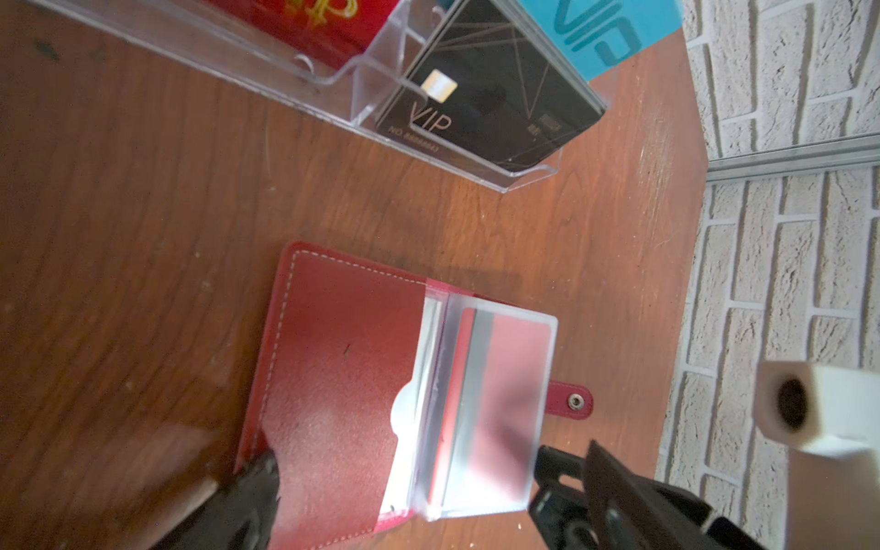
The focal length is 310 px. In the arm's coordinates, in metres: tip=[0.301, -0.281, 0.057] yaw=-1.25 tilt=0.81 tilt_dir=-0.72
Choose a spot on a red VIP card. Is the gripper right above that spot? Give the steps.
Red VIP card: at (331, 29)
Spot straight below the gripper: (376, 426)
Offset right in the image ≈ -0.015 m
Offset up in the image ≈ 0.122 m
Image right, in the arm's axes = (cos(yaw), sin(yaw)) = (cos(-1.25), sin(-1.25)) = (0.315, -0.949)
Image up, in the arm's axes = (-sin(yaw), cos(yaw)) = (0.949, 0.315)
Move = offset right · image right + offset up · image up = -0.015 · (0.315, -0.949) + 0.122 · (0.949, 0.315) = (0.111, 0.053) m
New position = tip + move = (0.301, -0.281) + (0.111, 0.053) = (0.412, -0.228) m
Length of the move = √(0.111² + 0.053²) = 0.123 m
Lined up (within 0.02 m)? 0.123 ≥ 0.02, so no
